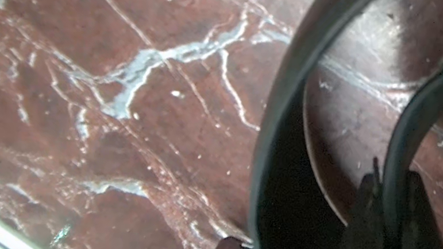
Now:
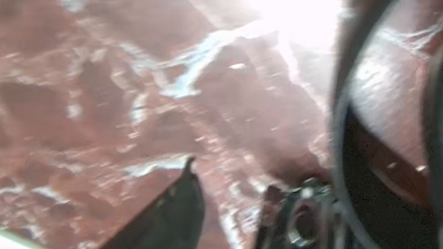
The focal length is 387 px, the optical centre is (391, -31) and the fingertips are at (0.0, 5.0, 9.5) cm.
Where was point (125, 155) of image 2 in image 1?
[80, 169]
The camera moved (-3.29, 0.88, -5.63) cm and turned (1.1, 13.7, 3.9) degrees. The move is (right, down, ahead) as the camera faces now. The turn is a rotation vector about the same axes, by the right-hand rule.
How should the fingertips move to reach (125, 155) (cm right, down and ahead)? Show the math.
Match in image 1: (80, 169)
Lens distortion: small
With the camera's turn undone = (80, 169) rotated by (-1.1, -13.7, -3.9) degrees = (-98, 266)
Shift in x = -98 - 125 = -223 px
Pixels from centre = -98 - 391 = -489 px
Depth = (focal length · move right - pixels from centre · move ahead) / shift = (387 · (-3.29) - (-489) · (-5.63)) / (-223) = (-1273.23 - 2753.07) / (-223) = -4026.3 / (-223) = 18.1 cm
Right of the camera ≈ -12.5 cm
Down from the camera ≈ 8.1 cm
From the fingertips = (right, down, depth) - fingertips = (-12.5, 8.1, 18.1) - (0.0, 5.0, 9.5) = (-12.5, 3.1, 8.6) cm
Is that point where the fingertips would close? no
